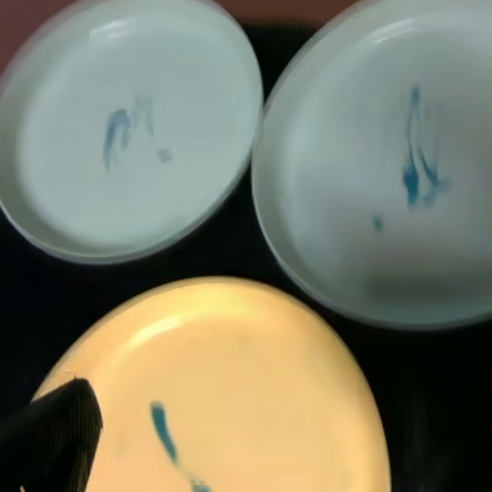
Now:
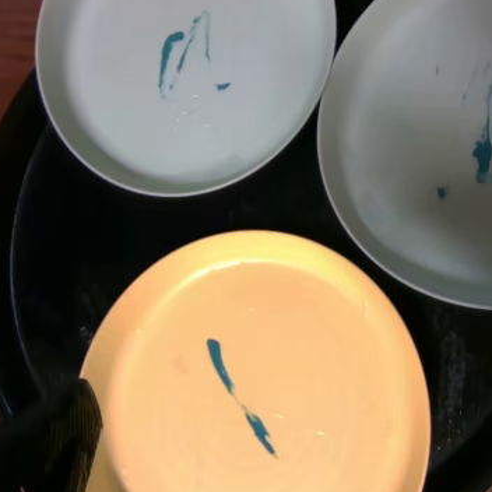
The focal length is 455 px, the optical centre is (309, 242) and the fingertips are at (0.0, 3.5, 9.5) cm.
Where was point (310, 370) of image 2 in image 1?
[261, 426]
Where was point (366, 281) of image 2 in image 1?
[313, 321]
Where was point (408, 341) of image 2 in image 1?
[362, 381]
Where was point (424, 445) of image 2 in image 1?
out of view
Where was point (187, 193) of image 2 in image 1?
[132, 257]
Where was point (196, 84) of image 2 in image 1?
[139, 155]
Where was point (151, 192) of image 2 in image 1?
[94, 257]
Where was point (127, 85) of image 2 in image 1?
[75, 163]
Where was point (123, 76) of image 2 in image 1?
[71, 155]
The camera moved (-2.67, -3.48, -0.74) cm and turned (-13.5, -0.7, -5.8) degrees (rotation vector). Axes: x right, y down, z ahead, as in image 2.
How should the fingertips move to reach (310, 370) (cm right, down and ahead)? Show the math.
Same point in image 1: (261, 426)
Lens distortion: small
With the camera's turn undone = (261, 426) rotated by (13.5, 0.7, 5.8) degrees = (257, 305)
Disparity in y = 305 - 370 = -65 px
Pixels from centre = 305 - 242 = 63 px
Depth = (focal length × move down - pixels from centre × move ahead) / disparity = (455 × (-3.48) - 63 × (-0.74)) / (-65) = (-1583.4 - (-46.62)) / (-65) = -1536.78 / (-65) = 23.6 cm
Right of the camera = (x - centre x) × depth / focal length = (310 - 309) × 23.6 / 455 = 0.1 cm
Down from the camera = (y - centre y) × depth / focal length = (370 - 242) × 23.6 / 455 = 6.6 cm
Offset = (right, down, depth) - fingertips = (0.1, 6.6, 23.6) - (0.0, 3.5, 9.5) = (0.1, 3.1, 14.1) cm
Would the fingertips close on that exact spot? no
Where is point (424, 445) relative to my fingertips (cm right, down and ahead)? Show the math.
Same point in image 1: out of view, so can't triangulate
Estimated depth ≈ 20.1 cm
Right of the camera = (x - centre x) × depth / focal length = (424 - 309) × 20.1 / 455 = 5.1 cm
Down from the camera = (y - centre y) × depth / focal length = (445 - 242) × 20.1 / 455 = 9.0 cm
Offset = (right, down, depth) - fingertips = (5.1, 9.0, 20.1) - (0.0, 3.5, 9.5) = (5.1, 5.5, 10.6) cm
Would the fingertips close on that exact spot? no
